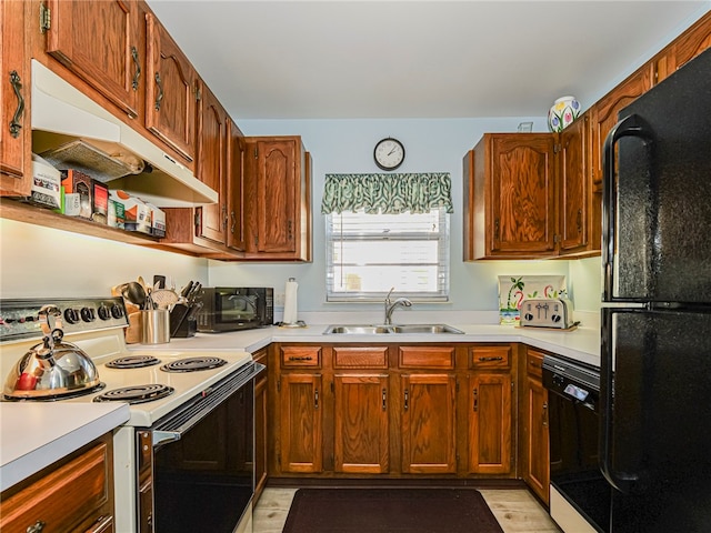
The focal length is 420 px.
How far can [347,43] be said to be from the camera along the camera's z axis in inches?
85.4

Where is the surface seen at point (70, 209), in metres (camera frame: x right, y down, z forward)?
(-0.91, -0.18, 1.35)

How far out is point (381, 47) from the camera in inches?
86.4

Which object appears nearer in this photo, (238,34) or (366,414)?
(238,34)

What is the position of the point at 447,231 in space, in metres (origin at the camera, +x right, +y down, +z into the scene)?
(0.69, -0.26, 3.19)

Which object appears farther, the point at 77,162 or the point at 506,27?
the point at 506,27

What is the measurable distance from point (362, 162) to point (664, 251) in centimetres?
246

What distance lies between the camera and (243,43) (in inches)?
85.9

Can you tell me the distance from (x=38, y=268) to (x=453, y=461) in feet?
7.42

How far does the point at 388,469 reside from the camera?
248 cm

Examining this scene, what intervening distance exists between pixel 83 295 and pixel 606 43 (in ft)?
9.11

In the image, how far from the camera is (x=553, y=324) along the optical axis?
2.70 metres

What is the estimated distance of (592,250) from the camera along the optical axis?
2385 mm

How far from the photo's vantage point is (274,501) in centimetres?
233

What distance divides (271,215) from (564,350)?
6.26 feet

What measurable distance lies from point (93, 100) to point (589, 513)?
86.9 inches

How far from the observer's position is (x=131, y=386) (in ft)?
4.17

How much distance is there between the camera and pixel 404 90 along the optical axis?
2689 mm

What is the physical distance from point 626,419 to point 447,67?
2030mm

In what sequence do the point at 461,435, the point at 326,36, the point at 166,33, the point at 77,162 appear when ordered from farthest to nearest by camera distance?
the point at 461,435, the point at 326,36, the point at 166,33, the point at 77,162

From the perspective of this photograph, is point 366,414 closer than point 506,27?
No

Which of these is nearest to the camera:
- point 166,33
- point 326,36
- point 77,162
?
point 77,162

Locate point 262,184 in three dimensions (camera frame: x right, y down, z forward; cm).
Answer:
(-62, -55, 284)
